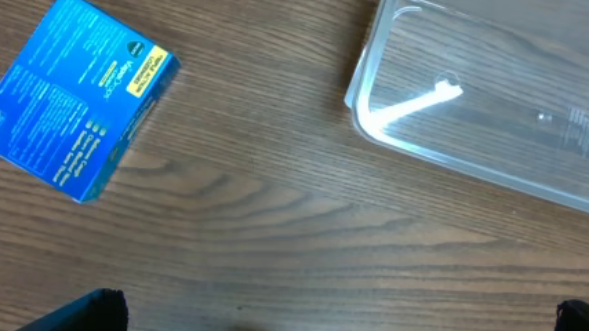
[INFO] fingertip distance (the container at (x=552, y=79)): 0.32 meters
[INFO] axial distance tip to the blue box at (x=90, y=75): 0.20 meters
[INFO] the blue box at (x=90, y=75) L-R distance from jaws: left: 0.16 meters
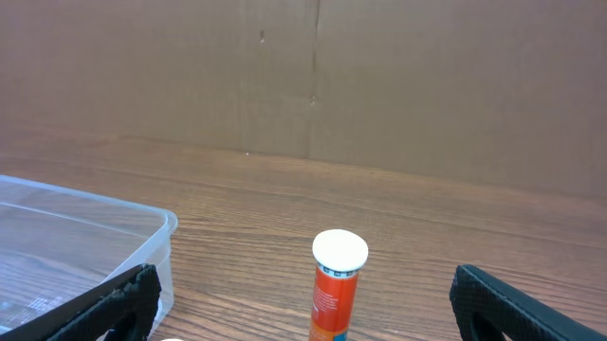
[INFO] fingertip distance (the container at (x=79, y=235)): 0.33 meters
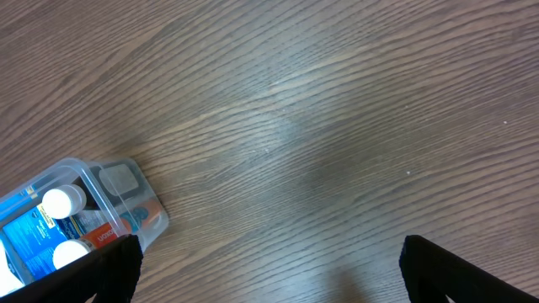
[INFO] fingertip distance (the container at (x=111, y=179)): 0.27 meters
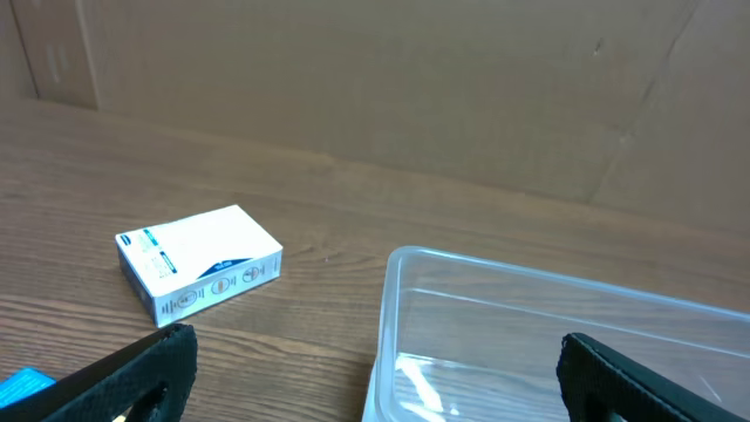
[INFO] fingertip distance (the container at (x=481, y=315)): 0.20 meters
